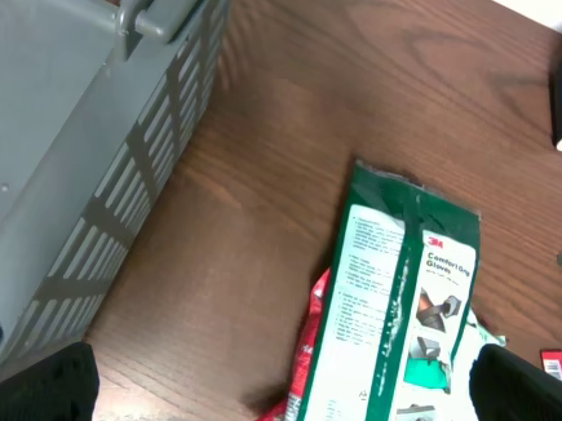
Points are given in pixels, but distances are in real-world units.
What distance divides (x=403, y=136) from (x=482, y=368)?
1.232ft

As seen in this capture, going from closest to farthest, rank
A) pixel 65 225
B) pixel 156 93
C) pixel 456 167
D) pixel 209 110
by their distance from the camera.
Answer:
1. pixel 65 225
2. pixel 156 93
3. pixel 209 110
4. pixel 456 167

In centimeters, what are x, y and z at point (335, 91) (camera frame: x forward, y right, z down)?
(43.7, 5.6, -12.3)

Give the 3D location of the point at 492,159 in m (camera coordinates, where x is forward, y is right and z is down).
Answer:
(0.450, 0.227, -0.055)

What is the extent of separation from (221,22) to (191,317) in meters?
0.238

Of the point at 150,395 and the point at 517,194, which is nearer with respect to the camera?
the point at 150,395

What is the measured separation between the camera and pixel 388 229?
0.369m

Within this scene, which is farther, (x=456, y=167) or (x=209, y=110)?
(x=456, y=167)

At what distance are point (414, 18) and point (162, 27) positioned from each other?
0.370 metres

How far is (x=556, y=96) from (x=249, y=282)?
402 millimetres

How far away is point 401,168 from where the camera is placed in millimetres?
430

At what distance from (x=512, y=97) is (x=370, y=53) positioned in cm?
17.0

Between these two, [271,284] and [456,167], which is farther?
[456,167]

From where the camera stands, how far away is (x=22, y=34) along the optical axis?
39.4cm

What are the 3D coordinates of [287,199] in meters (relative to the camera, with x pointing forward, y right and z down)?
(0.404, 0.006, -0.010)

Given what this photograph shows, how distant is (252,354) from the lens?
1.207 ft

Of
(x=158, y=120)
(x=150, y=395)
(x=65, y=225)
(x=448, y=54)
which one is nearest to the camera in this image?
(x=65, y=225)

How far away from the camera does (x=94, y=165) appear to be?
183 mm

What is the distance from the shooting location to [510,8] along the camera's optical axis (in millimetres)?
497

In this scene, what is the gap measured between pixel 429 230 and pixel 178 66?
0.262 m

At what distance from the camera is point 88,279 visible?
24.8 centimetres

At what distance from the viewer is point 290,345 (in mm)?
375

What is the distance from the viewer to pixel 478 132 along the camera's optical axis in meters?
0.454
